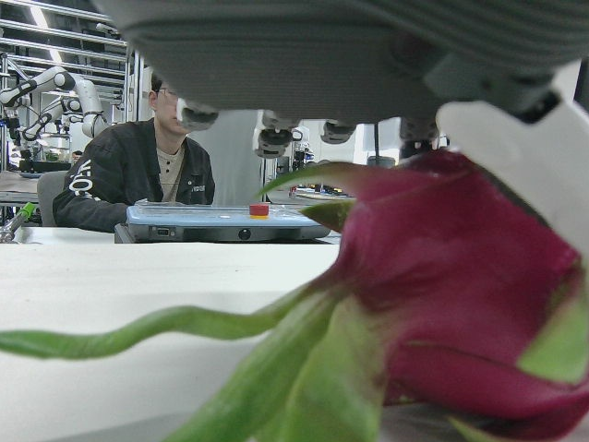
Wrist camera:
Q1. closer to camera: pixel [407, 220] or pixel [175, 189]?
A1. pixel [407, 220]

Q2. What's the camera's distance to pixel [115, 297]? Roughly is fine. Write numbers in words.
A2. twenty-seven centimetres

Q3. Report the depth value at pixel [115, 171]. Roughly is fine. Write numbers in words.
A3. one hundred thirty-three centimetres

